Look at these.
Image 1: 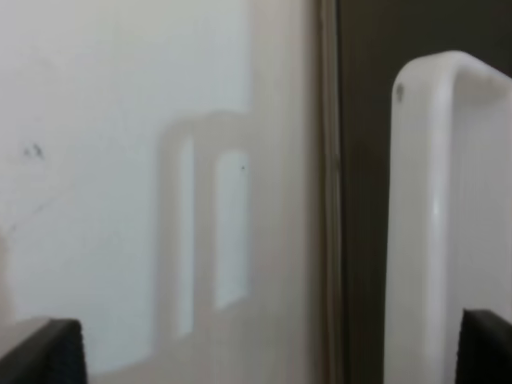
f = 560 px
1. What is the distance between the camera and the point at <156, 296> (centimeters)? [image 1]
14.2 cm
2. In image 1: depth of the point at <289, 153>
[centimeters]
17.7 cm
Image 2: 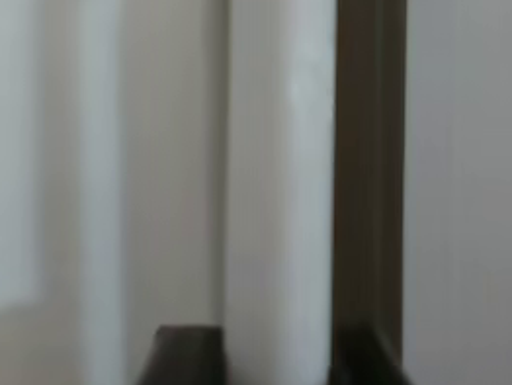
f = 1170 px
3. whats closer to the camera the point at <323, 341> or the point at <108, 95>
the point at <323, 341>
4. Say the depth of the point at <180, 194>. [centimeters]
17.5 cm
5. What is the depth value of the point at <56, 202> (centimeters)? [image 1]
12.6 cm
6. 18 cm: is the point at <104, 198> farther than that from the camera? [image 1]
no
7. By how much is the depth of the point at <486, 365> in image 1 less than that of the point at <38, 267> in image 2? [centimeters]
5.6 cm
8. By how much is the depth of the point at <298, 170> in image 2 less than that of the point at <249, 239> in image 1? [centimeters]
6.1 cm
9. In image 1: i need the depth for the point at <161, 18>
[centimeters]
14.8 cm
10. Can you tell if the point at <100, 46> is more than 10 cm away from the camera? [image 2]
yes
